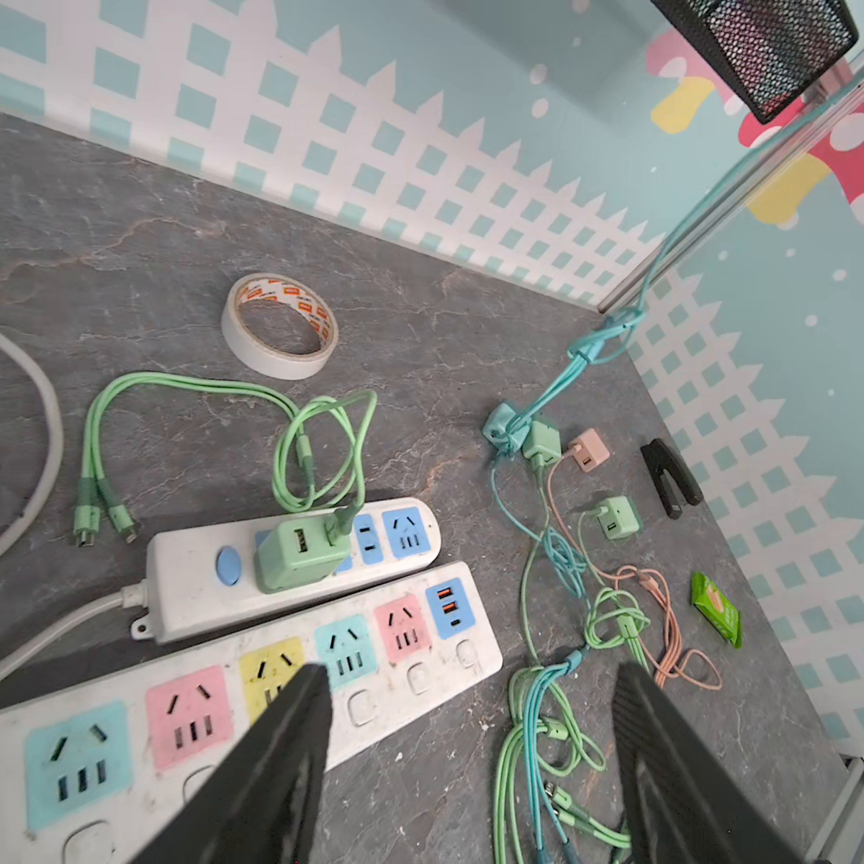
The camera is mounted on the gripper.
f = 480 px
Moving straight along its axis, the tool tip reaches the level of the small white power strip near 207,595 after 129 mm.
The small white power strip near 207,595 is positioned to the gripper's left.
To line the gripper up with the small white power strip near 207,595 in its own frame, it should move 139 mm to the left and 108 mm down.
